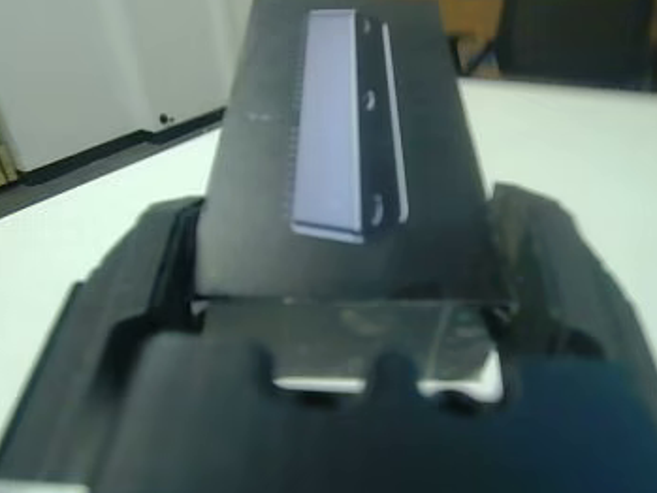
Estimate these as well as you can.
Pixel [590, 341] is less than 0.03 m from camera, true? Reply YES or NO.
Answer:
NO
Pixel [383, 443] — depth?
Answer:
The distance between the lens and pixel [383, 443] is 0.050 m.
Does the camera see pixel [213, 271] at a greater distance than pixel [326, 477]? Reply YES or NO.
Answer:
YES
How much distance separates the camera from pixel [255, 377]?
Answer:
Pixel [255, 377] has a depth from the camera of 0.055 m.
